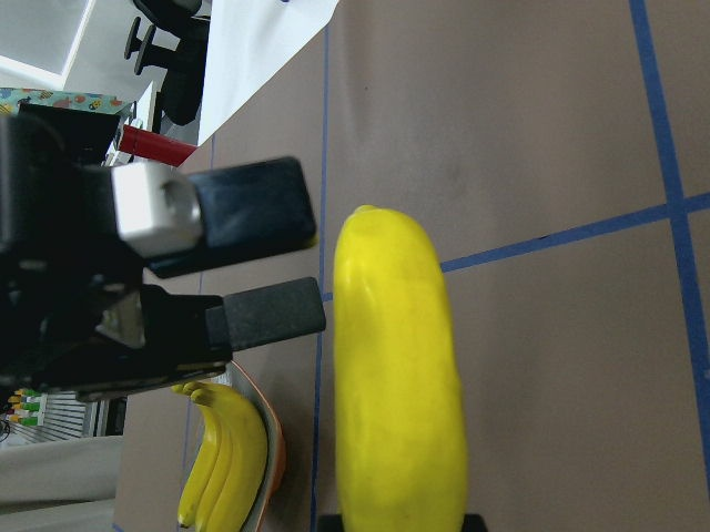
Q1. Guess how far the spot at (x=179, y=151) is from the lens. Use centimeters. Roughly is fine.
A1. Its depth is about 125 cm.

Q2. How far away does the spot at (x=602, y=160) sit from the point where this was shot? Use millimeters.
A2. I'd estimate 369 mm.

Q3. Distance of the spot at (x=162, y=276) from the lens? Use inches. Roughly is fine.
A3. 5 in from the camera.

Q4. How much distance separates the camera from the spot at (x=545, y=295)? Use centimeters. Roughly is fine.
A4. The depth is 39 cm.

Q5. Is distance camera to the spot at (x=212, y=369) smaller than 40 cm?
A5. yep

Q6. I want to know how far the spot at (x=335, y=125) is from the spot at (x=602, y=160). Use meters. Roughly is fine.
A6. Around 0.38 m, point to point.

